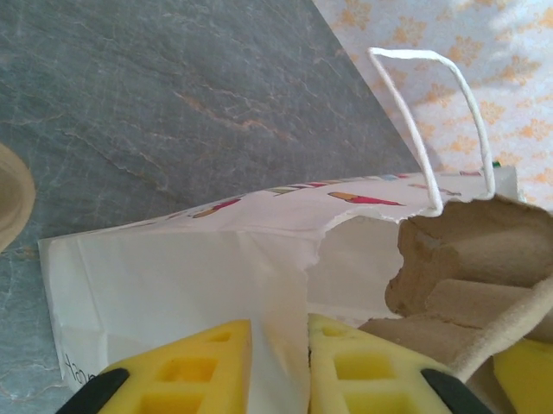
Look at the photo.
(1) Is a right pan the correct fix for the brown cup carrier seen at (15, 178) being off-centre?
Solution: No.
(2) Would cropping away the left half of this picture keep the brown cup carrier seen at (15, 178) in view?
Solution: No.
